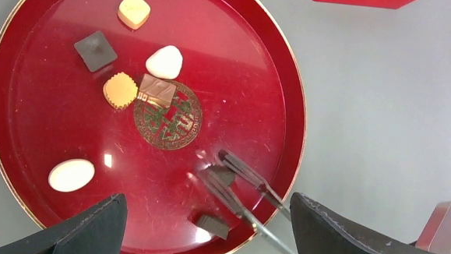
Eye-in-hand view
Is there more horizontal room between the round red plate near <295, 122> and the left edge of the photo than between it and the right edge?
[A] no
[B] yes
[B]
Suppose a detector swapped the horizontal pixel positions of the golden scalloped sweet and the dark block near <213, 225>, with x growing rightward. Would the x-value it gives the golden scalloped sweet be too large or too small?
[A] too large
[B] too small
[A]
If the dark square near <95, 51> swapped spots with whatever lies at the centre of the frame, would the centre item head left or right?
[A] left
[B] right
[A]
Which way should a wrist camera swing, left or right, to re-center its view from the dark block near <213, 225> to the golden scalloped sweet?
[A] left
[B] right
[A]
Suppose the image is rotated 180 degrees. Which of the golden scalloped sweet or the tan square near <133, 10> would end up nearer the bottom edge?
[A] the golden scalloped sweet
[B] the tan square
[B]
Suppose the gripper picks items starting from the bottom of the frame and working up. Which of the tan square near <133, 10> or the golden scalloped sweet does it pick second?
[A] the tan square
[B] the golden scalloped sweet
[A]
